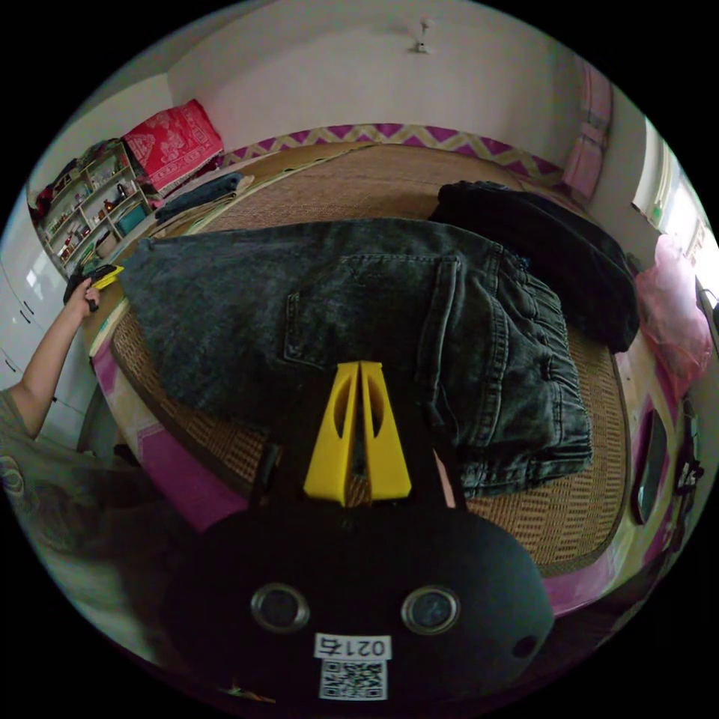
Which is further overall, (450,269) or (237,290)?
(237,290)

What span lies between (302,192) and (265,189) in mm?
209

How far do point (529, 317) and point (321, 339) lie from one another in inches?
8.20

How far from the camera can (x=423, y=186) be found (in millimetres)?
458

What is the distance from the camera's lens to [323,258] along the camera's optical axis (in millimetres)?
257

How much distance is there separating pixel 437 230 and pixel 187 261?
481 mm

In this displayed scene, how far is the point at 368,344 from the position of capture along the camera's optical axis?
0.189 meters

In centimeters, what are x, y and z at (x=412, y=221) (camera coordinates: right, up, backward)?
(6.6, 19.0, -24.1)

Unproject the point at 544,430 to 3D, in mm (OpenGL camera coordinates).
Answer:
(140, -50, -123)

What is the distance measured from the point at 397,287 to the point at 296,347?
0.376 ft

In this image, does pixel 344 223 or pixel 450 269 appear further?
pixel 344 223

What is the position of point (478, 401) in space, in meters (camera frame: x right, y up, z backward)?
(0.086, -0.027, -0.143)

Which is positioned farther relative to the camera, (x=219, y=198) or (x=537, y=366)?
(x=219, y=198)

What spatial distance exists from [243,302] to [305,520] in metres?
0.268

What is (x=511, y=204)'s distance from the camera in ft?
0.688

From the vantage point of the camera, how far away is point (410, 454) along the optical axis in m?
0.069

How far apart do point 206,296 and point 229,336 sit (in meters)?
0.118

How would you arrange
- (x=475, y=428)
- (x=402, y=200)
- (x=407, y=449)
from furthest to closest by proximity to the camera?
(x=402, y=200), (x=475, y=428), (x=407, y=449)

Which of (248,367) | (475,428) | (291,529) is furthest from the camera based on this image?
(248,367)

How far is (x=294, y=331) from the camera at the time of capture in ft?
0.680

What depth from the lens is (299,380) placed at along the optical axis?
0.183 m

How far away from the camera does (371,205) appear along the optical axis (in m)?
0.380

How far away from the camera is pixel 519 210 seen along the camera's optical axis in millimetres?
205
